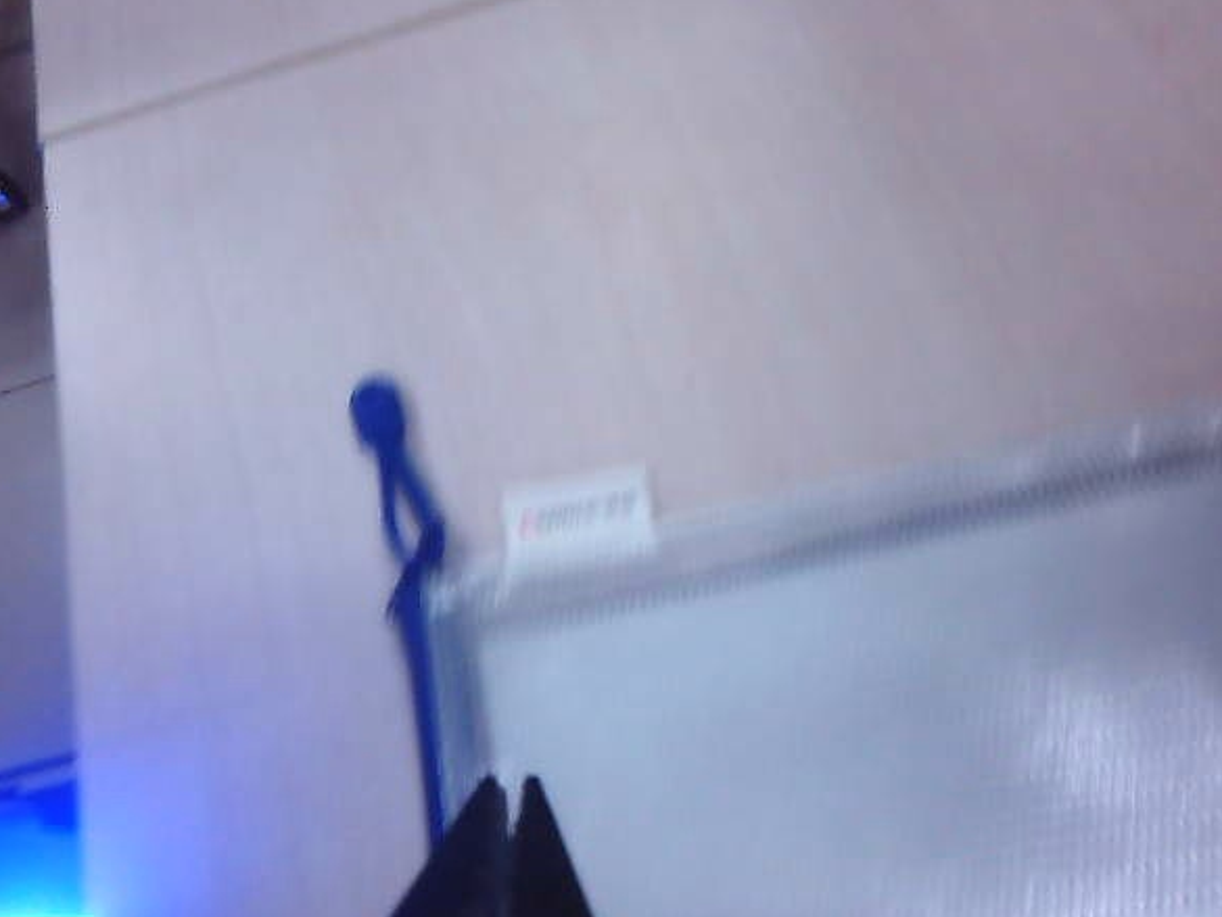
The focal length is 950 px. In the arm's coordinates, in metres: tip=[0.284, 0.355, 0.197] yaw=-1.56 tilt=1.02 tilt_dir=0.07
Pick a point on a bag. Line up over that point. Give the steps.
Bag: at (867, 717)
Where the gripper would land: (634, 856)
Gap right in the picture ≈ 0.059 m
Gap up in the picture ≈ 0.033 m
Picture right, in the arm's axes = (cos(yaw), sin(yaw)) = (cos(-1.56), sin(-1.56)) = (0.011, -1.000)
Picture up, in the arm's axes = (-sin(yaw), cos(yaw)) = (1.000, 0.011)
Move = gap right × picture right + gap up × picture up = 0.059 × (0.011, -1.000) + 0.033 × (1.000, 0.011) = (0.034, -0.059) m
Goal = tip + move = (0.284, 0.355) + (0.034, -0.059) = (0.318, 0.296) m
Length of the move = √(0.034² + (-0.059)²) = 0.068 m
Lined up before the move (within 0.02 m)? 0.068 ≥ 0.02, so no
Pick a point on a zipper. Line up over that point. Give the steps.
Zipper: at (429, 696)
Where the gripper would land: (634, 856)
Gap right in the picture ≈ -0.057 m
Gap up in the picture ≈ 0.039 m
Picture right, in the arm's axes = (cos(yaw), sin(yaw)) = (cos(-1.56), sin(-1.56)) = (0.011, -1.000)
Picture up, in the arm's axes = (-sin(yaw), cos(yaw)) = (1.000, 0.011)
Move = gap right × picture right + gap up × picture up = -0.057 × (0.011, -1.000) + 0.039 × (1.000, 0.011) = (0.038, 0.057) m
Goal = tip + move = (0.284, 0.355) + (0.038, 0.057) = (0.322, 0.412) m
Length of the move = √(0.038² + 0.057²) = 0.069 m
Lined up before the move (within 0.02 m)? 0.069 ≥ 0.02, so no
